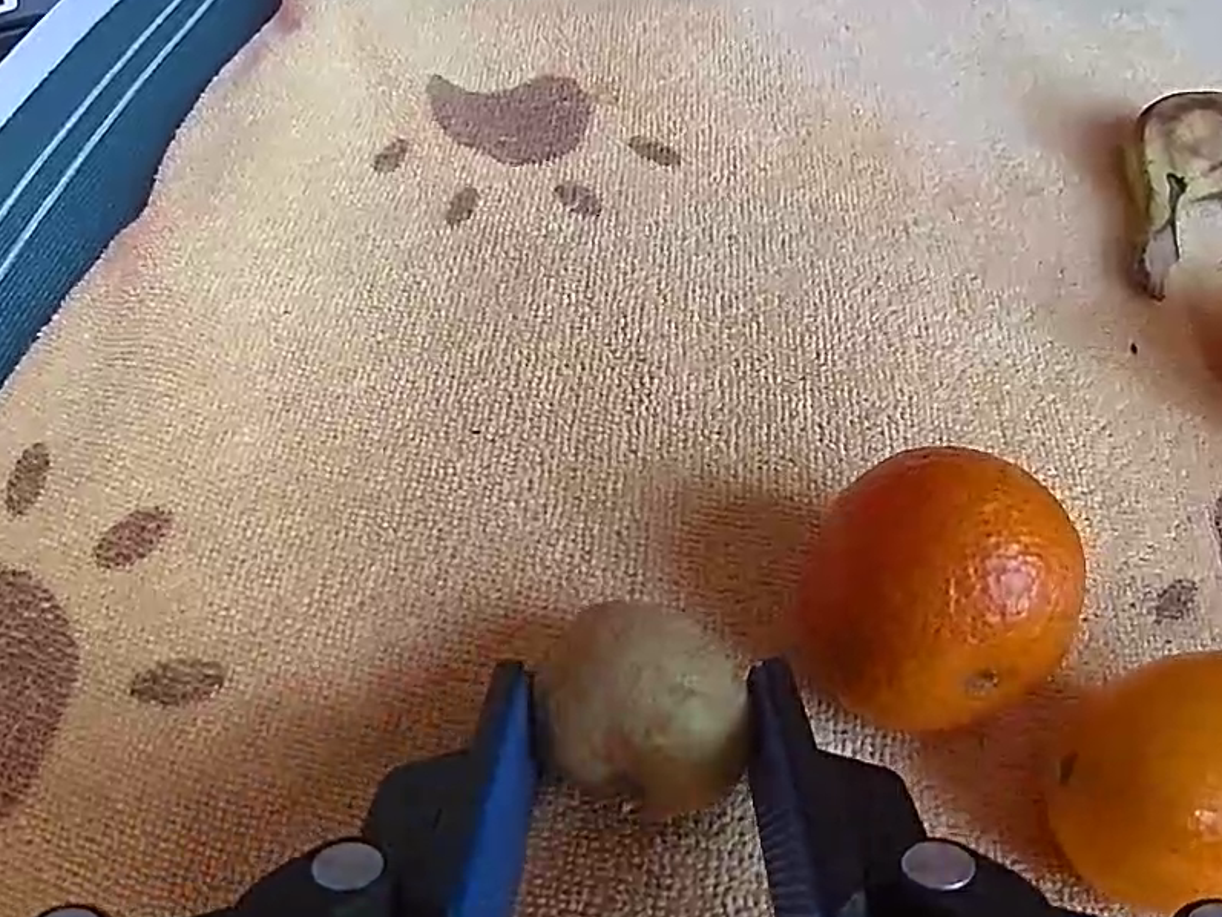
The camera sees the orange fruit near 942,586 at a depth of 4.3 inches.
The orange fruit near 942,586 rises 1.3 inches from the work surface.
